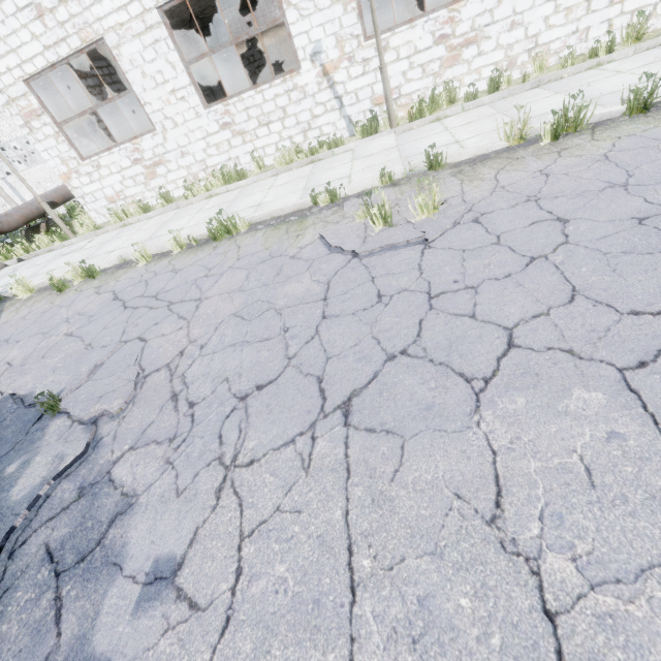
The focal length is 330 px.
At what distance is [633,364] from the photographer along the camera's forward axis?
76.6 inches

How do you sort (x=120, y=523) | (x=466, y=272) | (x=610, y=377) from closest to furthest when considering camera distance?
1. (x=610, y=377)
2. (x=120, y=523)
3. (x=466, y=272)

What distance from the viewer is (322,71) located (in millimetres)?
8305

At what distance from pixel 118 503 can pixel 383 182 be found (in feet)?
17.6

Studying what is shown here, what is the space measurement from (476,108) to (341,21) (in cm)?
379

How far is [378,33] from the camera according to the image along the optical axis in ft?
22.2

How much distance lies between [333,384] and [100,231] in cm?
1067

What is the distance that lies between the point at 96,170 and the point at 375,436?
12636 millimetres

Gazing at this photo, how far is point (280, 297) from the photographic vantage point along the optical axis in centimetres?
382

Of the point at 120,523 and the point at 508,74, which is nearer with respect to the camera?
the point at 120,523

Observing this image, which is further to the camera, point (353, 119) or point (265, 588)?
point (353, 119)

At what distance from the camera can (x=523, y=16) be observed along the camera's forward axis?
736cm

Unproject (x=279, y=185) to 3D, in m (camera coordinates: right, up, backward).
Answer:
(-1.19, 3.37, -7.67)

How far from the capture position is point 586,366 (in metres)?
2.03

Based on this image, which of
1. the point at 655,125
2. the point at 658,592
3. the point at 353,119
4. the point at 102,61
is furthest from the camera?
the point at 102,61

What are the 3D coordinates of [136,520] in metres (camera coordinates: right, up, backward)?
(-1.31, -1.28, -2.23)

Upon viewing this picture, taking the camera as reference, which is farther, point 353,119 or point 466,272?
point 353,119

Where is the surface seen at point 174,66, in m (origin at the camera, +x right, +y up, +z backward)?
(-4.02, 6.77, -8.48)

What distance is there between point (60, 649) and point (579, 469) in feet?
9.49

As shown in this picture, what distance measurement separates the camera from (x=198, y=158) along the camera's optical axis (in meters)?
9.91

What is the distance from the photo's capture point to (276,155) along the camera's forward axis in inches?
381

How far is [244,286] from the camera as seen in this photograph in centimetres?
434

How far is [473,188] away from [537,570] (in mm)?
4231
